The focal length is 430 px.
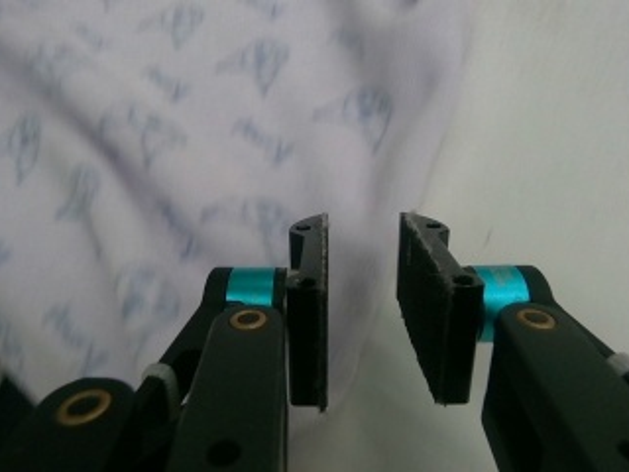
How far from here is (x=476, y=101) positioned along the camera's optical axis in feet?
0.505

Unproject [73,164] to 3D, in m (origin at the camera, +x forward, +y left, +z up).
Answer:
(0.158, 0.089, 0.027)

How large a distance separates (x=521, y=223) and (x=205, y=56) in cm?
14.2

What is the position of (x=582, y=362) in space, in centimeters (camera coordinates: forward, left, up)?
(5.8, -3.7, -1.8)

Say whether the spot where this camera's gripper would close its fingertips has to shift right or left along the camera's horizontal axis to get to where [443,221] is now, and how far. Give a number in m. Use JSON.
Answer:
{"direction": "right", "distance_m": 0.030}

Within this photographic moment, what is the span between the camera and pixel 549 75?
15.7cm

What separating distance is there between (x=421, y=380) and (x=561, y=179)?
0.261ft

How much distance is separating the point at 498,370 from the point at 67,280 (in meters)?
0.125

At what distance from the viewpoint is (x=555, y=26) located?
16.8 cm

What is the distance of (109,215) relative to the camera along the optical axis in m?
0.147

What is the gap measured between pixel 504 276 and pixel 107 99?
16.5 centimetres

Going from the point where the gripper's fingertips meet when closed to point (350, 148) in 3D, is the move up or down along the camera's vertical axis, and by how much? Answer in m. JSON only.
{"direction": "up", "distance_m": 0.037}

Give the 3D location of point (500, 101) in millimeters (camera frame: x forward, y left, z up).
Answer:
(153, -67, 49)

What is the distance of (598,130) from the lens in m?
0.143

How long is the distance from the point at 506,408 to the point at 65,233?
14.4 centimetres

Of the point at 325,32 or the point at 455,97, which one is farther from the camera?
the point at 325,32

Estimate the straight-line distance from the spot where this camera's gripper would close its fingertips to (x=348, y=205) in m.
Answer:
0.031

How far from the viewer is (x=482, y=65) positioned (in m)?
0.162

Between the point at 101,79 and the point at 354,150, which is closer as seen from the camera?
the point at 354,150

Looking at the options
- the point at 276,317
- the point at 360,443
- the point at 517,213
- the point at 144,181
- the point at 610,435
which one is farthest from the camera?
the point at 144,181

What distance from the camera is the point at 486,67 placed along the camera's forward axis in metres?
0.161

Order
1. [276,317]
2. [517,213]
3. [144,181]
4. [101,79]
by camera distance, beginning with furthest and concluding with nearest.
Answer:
[101,79], [144,181], [517,213], [276,317]

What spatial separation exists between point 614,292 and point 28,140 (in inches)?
8.20

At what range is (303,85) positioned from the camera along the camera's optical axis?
0.549 feet

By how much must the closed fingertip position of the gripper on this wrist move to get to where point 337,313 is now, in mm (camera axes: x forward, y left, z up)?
(3, 4, -14)

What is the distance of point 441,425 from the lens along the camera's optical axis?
0.105 m

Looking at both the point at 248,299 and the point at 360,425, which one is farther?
the point at 360,425
